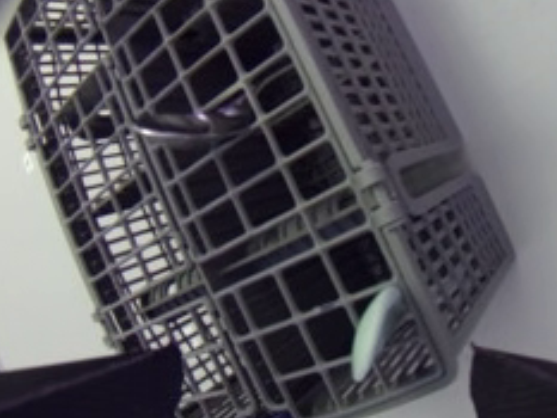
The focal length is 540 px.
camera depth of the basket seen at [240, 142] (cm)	18
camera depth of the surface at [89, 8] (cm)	20
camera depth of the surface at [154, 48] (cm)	19
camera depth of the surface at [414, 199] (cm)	17
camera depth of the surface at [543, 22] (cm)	21
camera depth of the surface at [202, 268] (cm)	19
